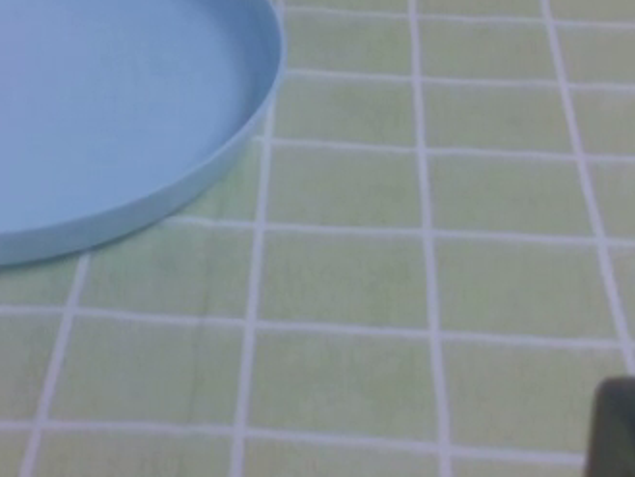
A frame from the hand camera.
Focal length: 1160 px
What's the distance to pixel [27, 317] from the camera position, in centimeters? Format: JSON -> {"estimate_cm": 30.0}
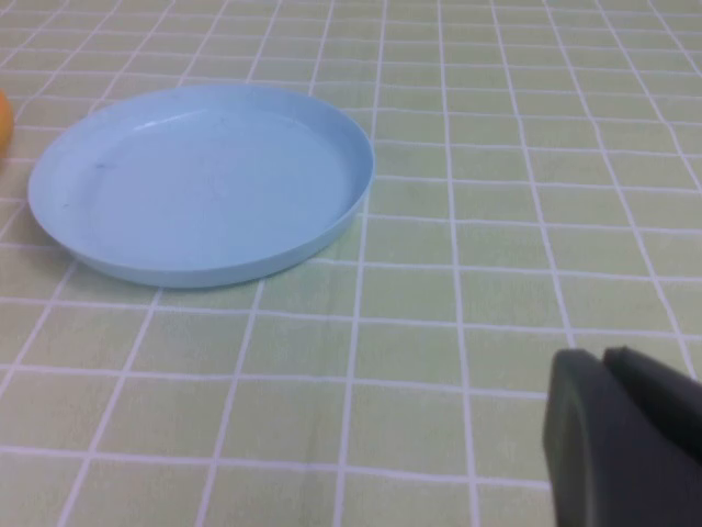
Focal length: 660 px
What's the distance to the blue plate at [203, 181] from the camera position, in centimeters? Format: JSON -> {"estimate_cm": 37.8}
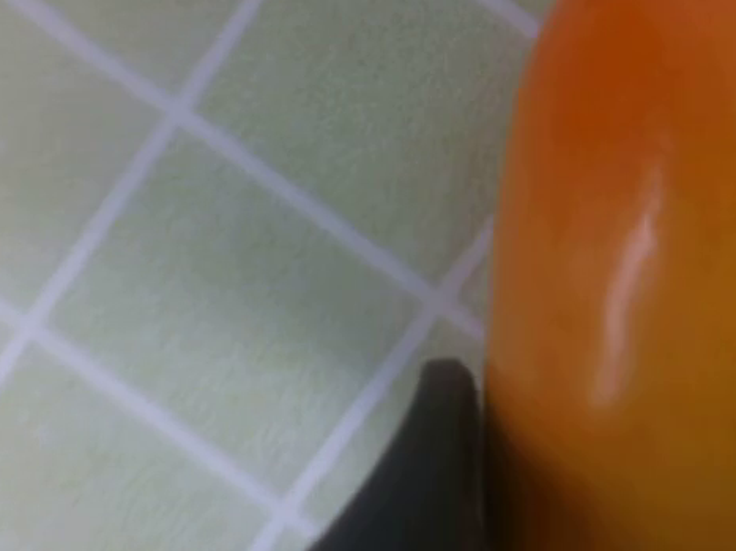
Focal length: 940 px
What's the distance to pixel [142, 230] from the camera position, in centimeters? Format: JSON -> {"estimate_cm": 14.5}
